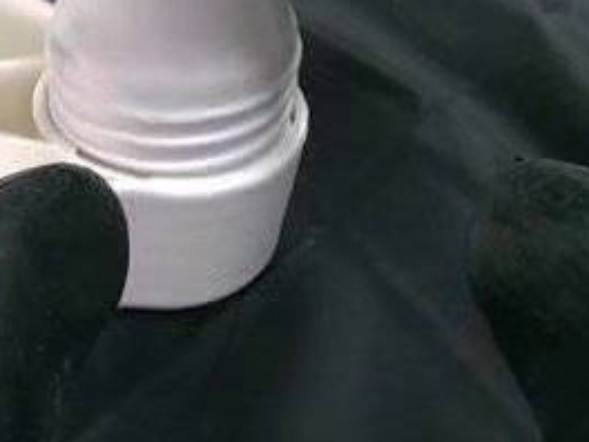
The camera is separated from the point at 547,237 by 8.5 cm.
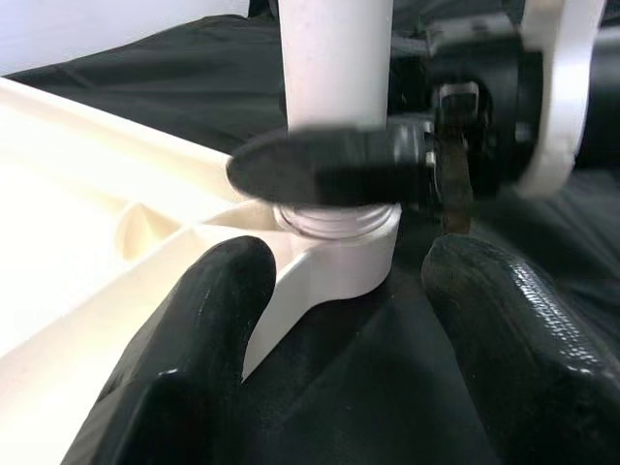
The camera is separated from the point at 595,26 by 9.8 cm.
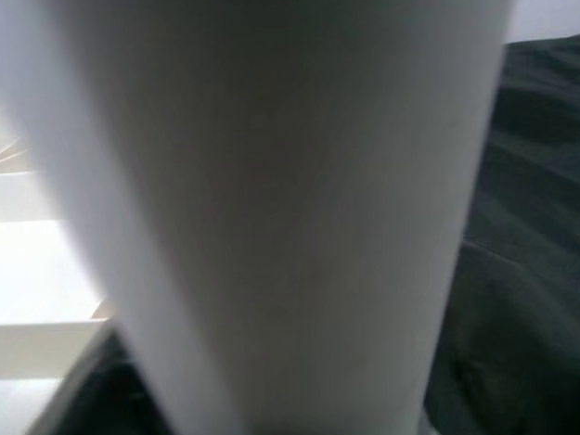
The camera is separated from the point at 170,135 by 4.5 cm.
